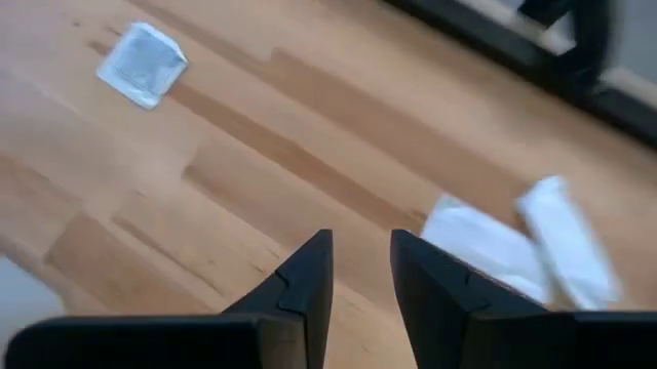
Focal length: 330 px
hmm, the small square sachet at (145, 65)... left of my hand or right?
Left
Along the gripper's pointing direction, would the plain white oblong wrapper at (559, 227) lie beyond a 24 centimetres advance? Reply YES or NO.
NO
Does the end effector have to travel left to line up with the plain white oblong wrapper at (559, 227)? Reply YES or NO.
NO
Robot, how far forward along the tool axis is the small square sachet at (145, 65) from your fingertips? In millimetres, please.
155 millimetres
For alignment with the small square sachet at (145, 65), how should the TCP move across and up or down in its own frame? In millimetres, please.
147 millimetres to the left; 54 millimetres up
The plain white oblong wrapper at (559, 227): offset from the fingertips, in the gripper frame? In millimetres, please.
140 millimetres to the right; 47 millimetres down; 101 millimetres forward
